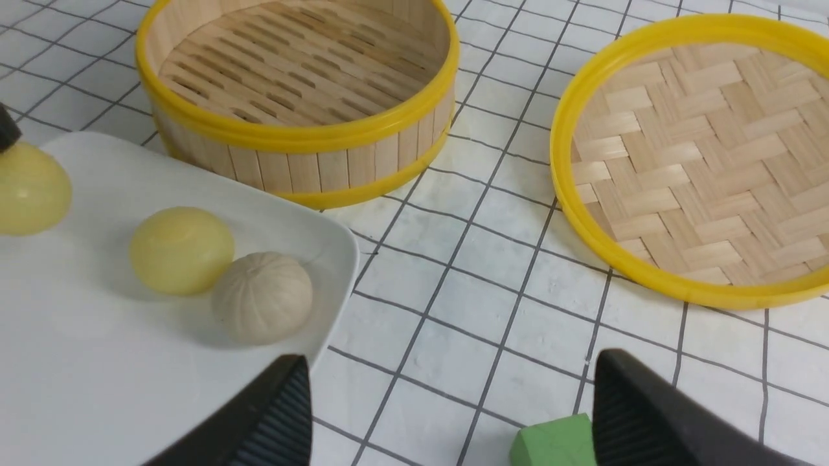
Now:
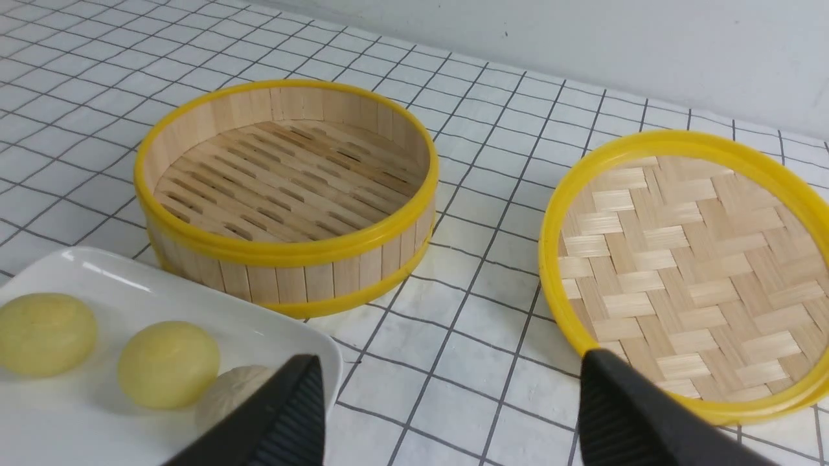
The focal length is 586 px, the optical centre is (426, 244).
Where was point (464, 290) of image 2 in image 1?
[484, 183]
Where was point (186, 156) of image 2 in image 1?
[190, 39]
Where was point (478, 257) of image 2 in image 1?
[499, 150]
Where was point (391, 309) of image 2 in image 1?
[408, 202]
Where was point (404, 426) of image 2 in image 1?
[422, 315]
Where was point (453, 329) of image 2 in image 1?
[472, 222]
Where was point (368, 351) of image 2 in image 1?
[384, 242]
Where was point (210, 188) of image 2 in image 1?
[216, 72]
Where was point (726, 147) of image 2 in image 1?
[774, 28]
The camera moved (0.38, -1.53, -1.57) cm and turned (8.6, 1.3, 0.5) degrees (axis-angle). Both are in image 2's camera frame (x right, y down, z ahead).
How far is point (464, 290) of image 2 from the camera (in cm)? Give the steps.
In image 1: (484, 183)
Lens distortion: small
Corrected for the turn = (484, 183) rotated by (-8.6, -1.3, -0.5) degrees = (470, 271)
Disparity in y = 271 − 290 = -19 px
Pixels from centre = 271 − 244 = 27 px
Depth = (focal length × move down − pixels from centre × move ahead) ÷ disparity = (586 × (-1.53) − 27 × (-1.57)) ÷ (-19) = (-896.58 − (-42.39)) ÷ (-19) = -854.19 ÷ (-19) = 45.0 cm
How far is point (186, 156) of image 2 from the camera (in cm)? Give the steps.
In image 1: (190, 39)
Lens distortion: small
Corrected for the turn = (190, 39) rotated by (-8.6, -1.3, -0.5) degrees = (183, 134)
Disparity in y = 134 − 156 = -22 px
Pixels from centre = 134 − 244 = -110 px
Depth = (focal length × move down − pixels from centre × move ahead) ÷ disparity = (586 × (-1.53) − (-110) × (-1.57)) ÷ (-22) = (-896.58 − 172.7) ÷ (-22) = -1069.28 ÷ (-22) = 48.6 cm
